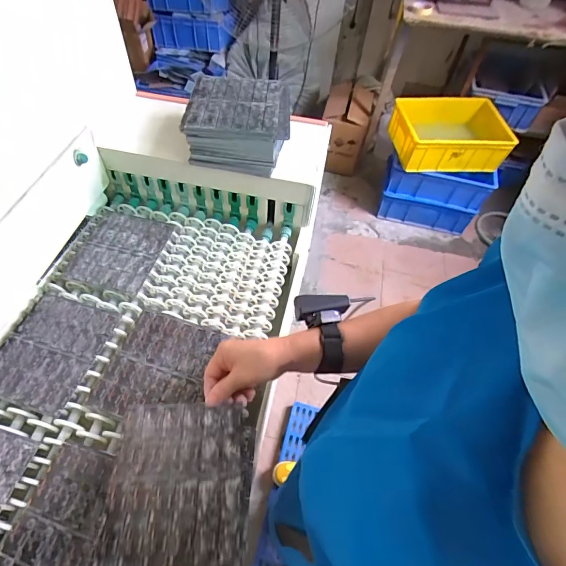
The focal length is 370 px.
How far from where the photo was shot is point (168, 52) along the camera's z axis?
93.41 inches

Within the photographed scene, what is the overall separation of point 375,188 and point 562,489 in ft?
7.278

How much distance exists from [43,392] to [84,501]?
16.1 centimetres

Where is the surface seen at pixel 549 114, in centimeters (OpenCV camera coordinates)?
(129.9, -82.5, 190.5)

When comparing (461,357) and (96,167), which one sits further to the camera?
(96,167)

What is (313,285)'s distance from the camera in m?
1.883

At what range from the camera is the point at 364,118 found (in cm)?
200.3

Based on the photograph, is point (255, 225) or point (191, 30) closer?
point (255, 225)

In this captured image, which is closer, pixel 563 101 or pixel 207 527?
pixel 207 527

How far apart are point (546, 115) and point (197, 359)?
85.43 inches

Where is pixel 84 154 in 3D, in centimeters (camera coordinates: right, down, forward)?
(-35.6, -22.9, 64.7)

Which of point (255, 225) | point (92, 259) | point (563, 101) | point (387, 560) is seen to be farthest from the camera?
point (563, 101)

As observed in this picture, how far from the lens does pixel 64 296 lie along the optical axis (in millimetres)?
593

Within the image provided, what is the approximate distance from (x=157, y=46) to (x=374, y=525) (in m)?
2.812

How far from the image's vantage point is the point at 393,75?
1.977 meters

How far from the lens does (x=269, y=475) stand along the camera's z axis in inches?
51.75

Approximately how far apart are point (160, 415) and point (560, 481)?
1.279 ft

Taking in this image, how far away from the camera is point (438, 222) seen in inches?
81.12

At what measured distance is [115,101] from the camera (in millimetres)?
793

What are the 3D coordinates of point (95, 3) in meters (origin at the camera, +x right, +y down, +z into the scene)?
(-0.323, -0.479, 0.630)

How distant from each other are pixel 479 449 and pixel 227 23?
2.497m

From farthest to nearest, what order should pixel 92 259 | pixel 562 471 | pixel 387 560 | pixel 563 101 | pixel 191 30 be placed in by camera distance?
1. pixel 191 30
2. pixel 563 101
3. pixel 92 259
4. pixel 387 560
5. pixel 562 471

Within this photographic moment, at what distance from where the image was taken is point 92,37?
67.6cm
